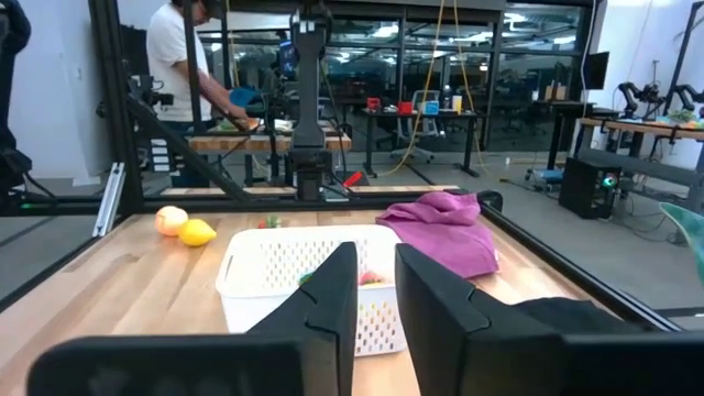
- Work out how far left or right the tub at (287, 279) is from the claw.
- Left: 91 millimetres
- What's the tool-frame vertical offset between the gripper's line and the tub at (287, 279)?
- Down: 204 millimetres
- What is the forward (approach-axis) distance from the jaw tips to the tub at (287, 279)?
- About 296 millimetres
